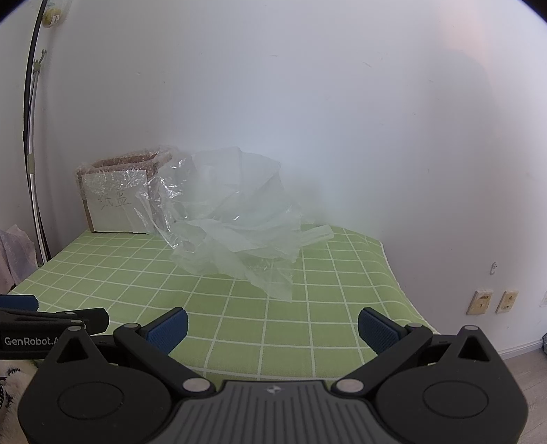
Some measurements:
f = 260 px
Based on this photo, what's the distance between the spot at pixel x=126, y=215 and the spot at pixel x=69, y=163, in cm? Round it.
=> 29 centimeters
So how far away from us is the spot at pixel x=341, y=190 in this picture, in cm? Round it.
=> 57 centimeters
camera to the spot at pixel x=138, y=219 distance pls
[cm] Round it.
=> 52 centimeters
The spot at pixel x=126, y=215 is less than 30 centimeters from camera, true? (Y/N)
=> N
